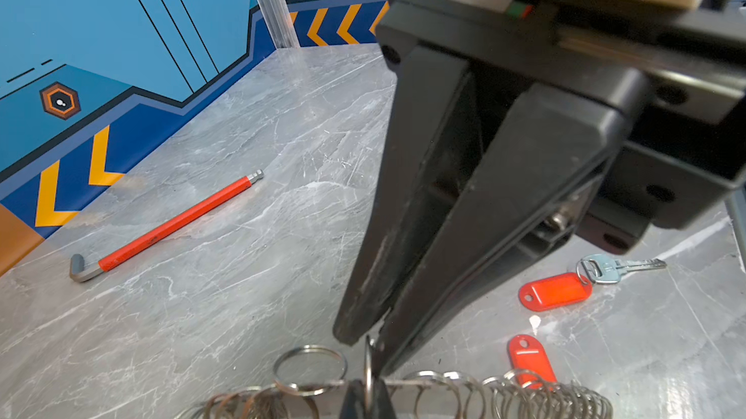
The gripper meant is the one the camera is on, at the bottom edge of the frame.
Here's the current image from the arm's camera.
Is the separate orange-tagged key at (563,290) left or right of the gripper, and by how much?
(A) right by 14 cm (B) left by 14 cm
(A) right by 14 cm
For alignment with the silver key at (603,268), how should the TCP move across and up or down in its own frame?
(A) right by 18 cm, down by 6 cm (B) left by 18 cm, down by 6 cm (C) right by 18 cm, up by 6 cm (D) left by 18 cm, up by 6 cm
(A) right by 18 cm, down by 6 cm
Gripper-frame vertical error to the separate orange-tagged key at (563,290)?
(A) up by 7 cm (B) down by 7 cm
(B) down by 7 cm
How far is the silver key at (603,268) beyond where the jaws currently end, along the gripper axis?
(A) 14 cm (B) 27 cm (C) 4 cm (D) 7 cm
(A) 14 cm
